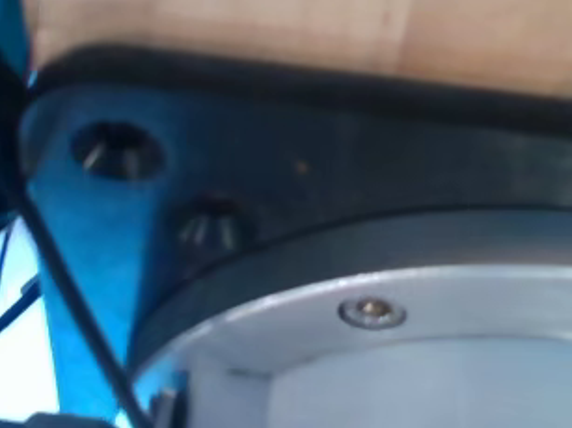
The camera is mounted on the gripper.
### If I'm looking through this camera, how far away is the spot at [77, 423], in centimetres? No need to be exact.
Around 15cm.

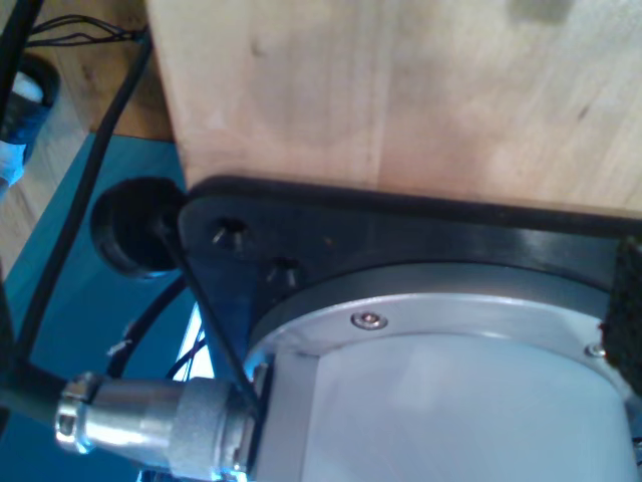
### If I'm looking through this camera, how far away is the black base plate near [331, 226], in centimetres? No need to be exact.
Around 12cm.

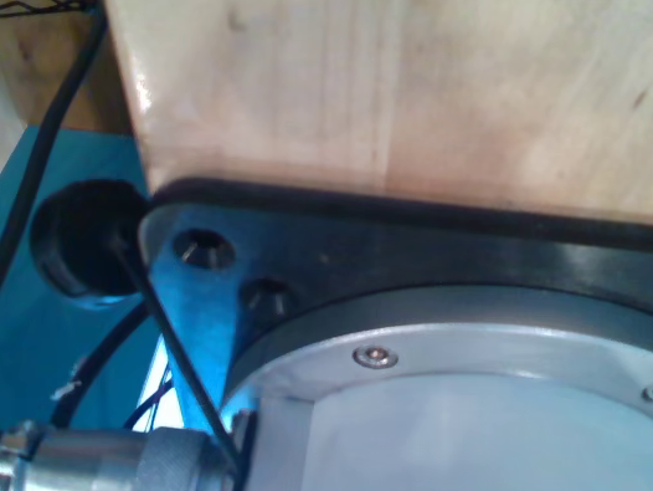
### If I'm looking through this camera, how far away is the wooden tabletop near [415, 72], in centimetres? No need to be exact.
Around 10cm.

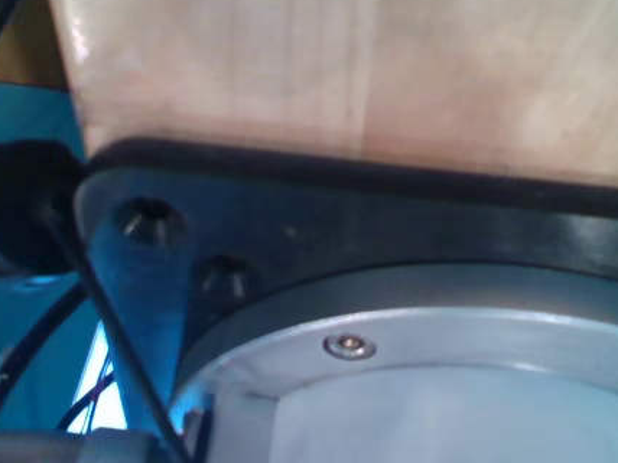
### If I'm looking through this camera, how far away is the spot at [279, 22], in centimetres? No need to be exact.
Around 11cm.

